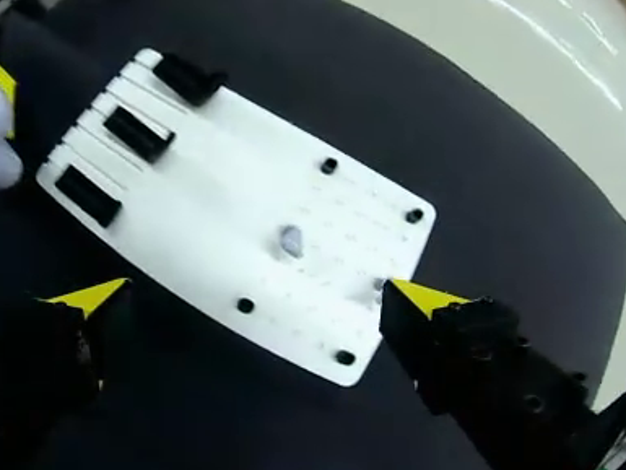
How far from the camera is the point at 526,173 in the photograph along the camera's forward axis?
0.312 metres

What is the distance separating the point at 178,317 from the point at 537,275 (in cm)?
32.1

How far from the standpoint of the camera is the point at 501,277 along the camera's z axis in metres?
0.281

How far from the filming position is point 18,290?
0.194 meters

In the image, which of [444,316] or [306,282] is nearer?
[444,316]

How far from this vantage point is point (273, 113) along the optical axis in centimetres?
26.8

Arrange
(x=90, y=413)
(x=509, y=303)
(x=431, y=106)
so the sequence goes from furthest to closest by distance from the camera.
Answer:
(x=431, y=106) > (x=509, y=303) > (x=90, y=413)

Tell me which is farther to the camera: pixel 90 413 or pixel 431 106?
pixel 431 106

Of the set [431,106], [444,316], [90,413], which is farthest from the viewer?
[431,106]

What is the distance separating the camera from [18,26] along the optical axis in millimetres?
227

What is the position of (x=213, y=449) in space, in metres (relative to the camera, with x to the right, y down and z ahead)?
(-0.064, 0.162, 0.210)

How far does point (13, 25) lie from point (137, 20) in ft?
0.575

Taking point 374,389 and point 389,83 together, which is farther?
point 389,83

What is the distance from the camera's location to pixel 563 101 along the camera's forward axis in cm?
145.5

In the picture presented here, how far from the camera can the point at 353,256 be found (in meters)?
0.254

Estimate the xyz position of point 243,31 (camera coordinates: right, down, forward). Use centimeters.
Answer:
(-6.4, -19.1, 28.0)

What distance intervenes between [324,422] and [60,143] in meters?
0.303

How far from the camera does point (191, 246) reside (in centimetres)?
23.1

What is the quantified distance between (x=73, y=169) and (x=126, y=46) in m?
0.143

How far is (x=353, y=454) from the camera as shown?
230 mm

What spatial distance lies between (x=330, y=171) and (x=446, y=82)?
0.581ft

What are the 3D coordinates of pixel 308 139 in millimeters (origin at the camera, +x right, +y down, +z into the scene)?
(-3, -76, 265)

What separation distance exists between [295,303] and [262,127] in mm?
137
